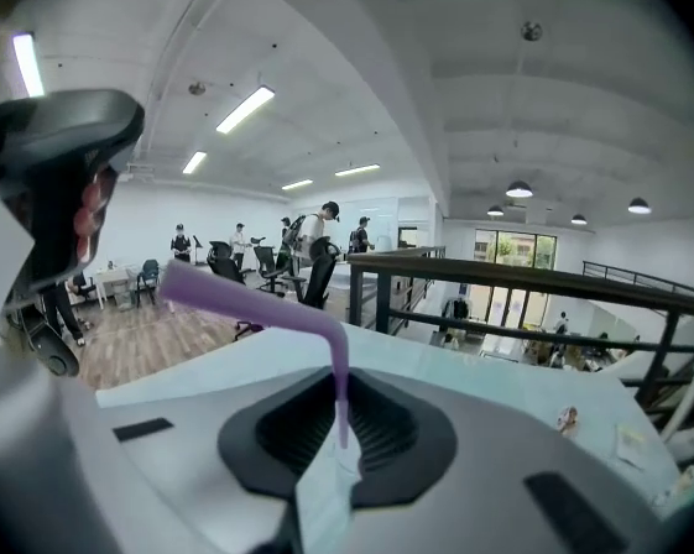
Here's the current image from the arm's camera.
Query: Report the depth value at the spot at pixel (234, 272). (in meters) Number only.
Result: 1.6
Query: For the log: distance between the spot at pixel (307, 121) and the spot at pixel (215, 162) in meters? Number only.
Result: 3.0
Query: Roughly how much farther back than the spot at pixel (241, 131) is the spot at pixel (215, 162) in meters? Number only.
Result: 0.9
Query: Along the viewing direction, how far away is the spot at pixel (229, 371) in meters? Number only.
Result: 0.4
